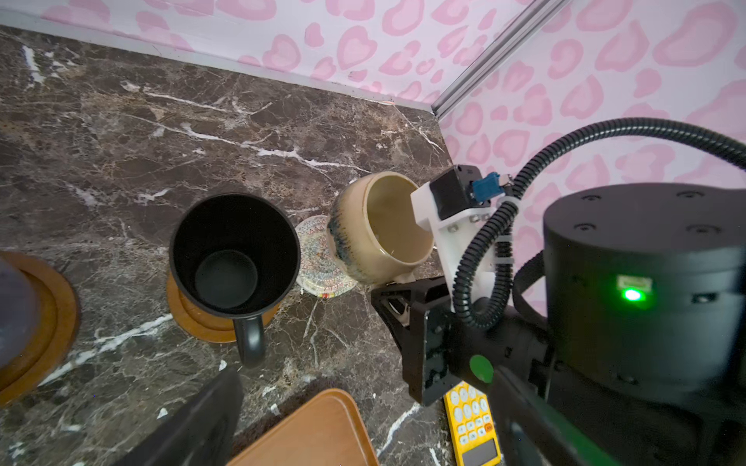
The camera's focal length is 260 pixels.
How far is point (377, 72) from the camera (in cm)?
51.0
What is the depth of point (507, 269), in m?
0.162
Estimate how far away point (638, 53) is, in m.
0.404
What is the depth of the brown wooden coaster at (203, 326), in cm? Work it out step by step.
True span ≈ 7.1 cm
Opposite edges: (167, 293), (230, 342)
Apparent span = √((230 - 167)² + (342 - 293)²) = 80 px
Distance = focal length · true span / apparent span = 260 · 7.1 / 80 = 23.1 cm
